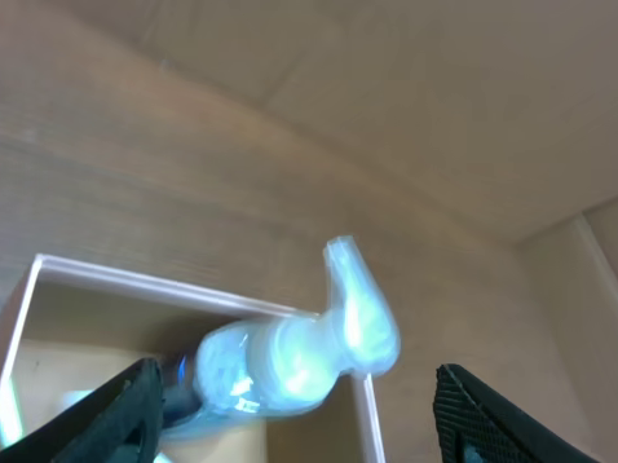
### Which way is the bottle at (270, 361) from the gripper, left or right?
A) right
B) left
B)

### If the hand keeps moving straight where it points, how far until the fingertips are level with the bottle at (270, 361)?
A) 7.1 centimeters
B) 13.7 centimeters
A)

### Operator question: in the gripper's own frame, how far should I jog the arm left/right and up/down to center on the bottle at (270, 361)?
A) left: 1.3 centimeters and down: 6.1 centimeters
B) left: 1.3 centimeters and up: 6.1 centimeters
A)

